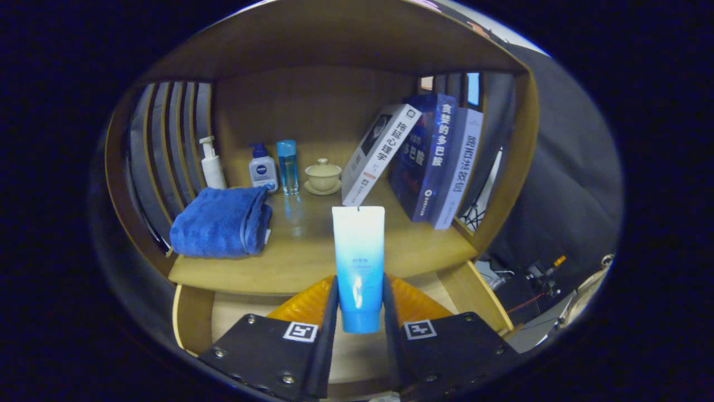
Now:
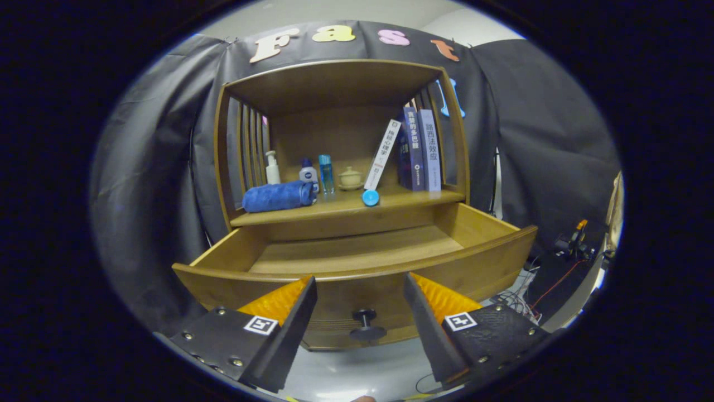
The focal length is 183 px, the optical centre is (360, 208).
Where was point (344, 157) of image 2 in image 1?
[316, 138]
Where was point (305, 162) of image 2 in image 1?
[259, 150]
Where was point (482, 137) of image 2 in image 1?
[494, 132]
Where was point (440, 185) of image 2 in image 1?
[450, 222]
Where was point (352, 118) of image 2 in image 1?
[339, 81]
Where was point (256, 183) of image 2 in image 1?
[190, 194]
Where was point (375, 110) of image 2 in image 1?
[377, 74]
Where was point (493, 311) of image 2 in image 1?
on the gripper
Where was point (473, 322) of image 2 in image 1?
on the gripper
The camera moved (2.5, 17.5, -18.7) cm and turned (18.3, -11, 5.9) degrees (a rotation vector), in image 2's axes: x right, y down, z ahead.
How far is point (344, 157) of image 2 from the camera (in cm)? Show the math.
Match in image 1: (316, 138)
Lens distortion: too large to triangulate
Depth by eye ≈ 66.9 cm
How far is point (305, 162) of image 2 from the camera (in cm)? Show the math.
Match in image 1: (259, 150)
Lens distortion: too large to triangulate
Depth by eye ≈ 59.3 cm
